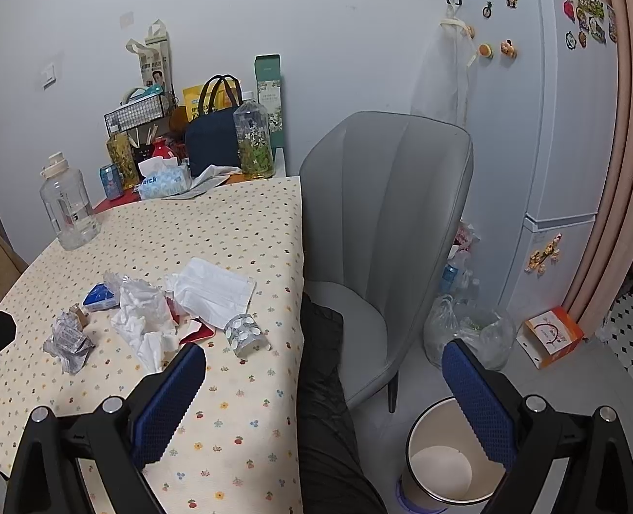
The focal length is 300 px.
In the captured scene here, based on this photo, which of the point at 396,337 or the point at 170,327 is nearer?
the point at 170,327

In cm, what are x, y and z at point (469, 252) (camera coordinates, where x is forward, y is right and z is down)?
(116.2, 65.4, -2.0)

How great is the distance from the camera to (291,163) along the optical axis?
117.5cm

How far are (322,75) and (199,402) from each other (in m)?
1.12

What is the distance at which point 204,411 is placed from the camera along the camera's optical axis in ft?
0.79

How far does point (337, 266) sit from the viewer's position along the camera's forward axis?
32.69 inches

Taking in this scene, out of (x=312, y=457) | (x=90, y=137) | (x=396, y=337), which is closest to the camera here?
(x=312, y=457)

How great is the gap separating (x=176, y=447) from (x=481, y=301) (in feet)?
4.08

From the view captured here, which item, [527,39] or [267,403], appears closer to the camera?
[267,403]

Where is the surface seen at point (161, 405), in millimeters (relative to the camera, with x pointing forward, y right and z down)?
(74, -47, 45)

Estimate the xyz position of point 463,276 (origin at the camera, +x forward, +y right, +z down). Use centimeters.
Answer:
(109.4, 58.8, 7.9)

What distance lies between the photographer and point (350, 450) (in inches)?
13.11

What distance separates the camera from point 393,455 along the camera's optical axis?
0.79 meters

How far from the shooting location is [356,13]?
0.85 m

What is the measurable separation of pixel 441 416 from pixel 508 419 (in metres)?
0.62

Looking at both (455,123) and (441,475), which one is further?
(455,123)

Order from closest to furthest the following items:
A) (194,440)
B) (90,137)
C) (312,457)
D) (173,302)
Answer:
(194,440) < (312,457) < (173,302) < (90,137)

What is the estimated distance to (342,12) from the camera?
849mm

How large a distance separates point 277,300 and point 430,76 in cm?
111.6

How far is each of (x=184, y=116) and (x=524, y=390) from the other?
65.93 inches

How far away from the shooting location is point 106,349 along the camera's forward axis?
0.987 ft

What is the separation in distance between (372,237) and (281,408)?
535 millimetres

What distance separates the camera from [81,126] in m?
0.93
